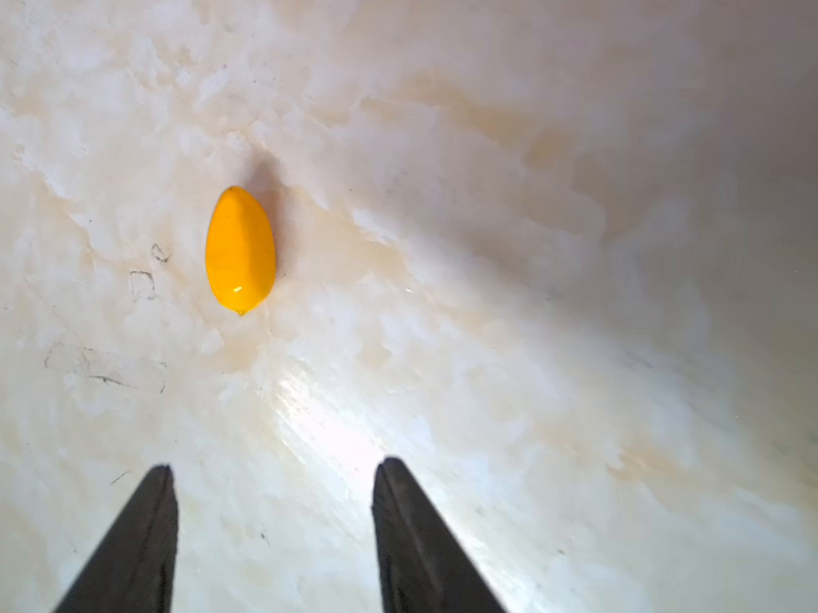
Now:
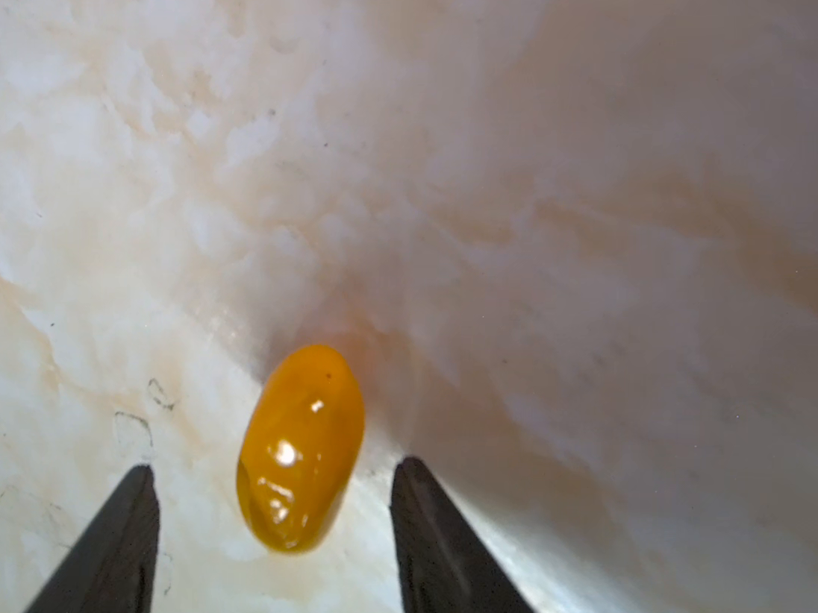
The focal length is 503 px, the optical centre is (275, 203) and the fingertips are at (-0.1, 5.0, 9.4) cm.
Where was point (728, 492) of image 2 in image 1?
[459, 241]
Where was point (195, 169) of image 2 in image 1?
[181, 105]
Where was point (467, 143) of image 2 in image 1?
[326, 71]
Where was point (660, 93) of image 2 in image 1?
[414, 34]
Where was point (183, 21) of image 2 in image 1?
[174, 19]
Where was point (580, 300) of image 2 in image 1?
[384, 149]
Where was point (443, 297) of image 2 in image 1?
[318, 159]
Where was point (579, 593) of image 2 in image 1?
[394, 319]
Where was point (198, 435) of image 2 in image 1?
[183, 275]
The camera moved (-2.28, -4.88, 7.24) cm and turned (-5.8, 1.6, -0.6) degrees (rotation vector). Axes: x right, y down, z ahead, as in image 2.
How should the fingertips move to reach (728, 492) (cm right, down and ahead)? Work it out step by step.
Match in image 1: (459, 241)
Lens distortion: small
Without the rotation = (459, 241) rotated by (5.8, -1.6, 0.6) degrees = (443, 192)
Parallax in y = 192 - 492 = -300 px
Pixels from centre = 192 - 203 = -11 px
Depth = (focal length * move down - pixels from centre * move ahead) / parallax = (503 * (-4.88) - (-11) * 7.24) / (-300) = (-2454.64 - (-79.64)) / (-300) = -2375 / (-300) = 7.9 cm
Right of the camera: about 7.2 cm
Down from the camera: about 4.3 cm
From the fingertips = (right, down, depth) - fingertips = (7.2, 4.3, 7.9) - (-0.1, 5.0, 9.4) = (7.3, -0.7, -1.5) cm
If I closed now, would that point be between the fingertips? no
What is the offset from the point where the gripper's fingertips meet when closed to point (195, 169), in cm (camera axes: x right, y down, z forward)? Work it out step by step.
Match in image 1: (181, 105)
Lens distortion: small
Without the rotation = (181, 105) rotated by (5.8, -1.6, 0.6) degrees = (165, 49)
Parallax in y = 49 - 169 = -120 px
Pixels from centre = 49 - 203 = -154 px
Depth = (focal length * move down - pixels from centre * move ahead) / parallax = (503 * (-4.88) - (-154) * 7.24) / (-120) = (-2454.64 - (-1114.96)) / (-120) = -1339.68 / (-120) = 11.2 cm
Right of the camera = (x - centre x) * depth / focal length = (195 - 275) * 11.2 / 503 = -1.8 cm
Down from the camera = (y - centre y) * depth / focal length = (169 - 203) * 11.2 / 503 = -0.8 cm
From the fingertips = (right, down, depth) - fingertips = (-1.8, -0.8, 11.2) - (-0.1, 5.0, 9.4) = (-1.7, -5.8, 1.8) cm
If I closed now, would that point be between the fingertips? no
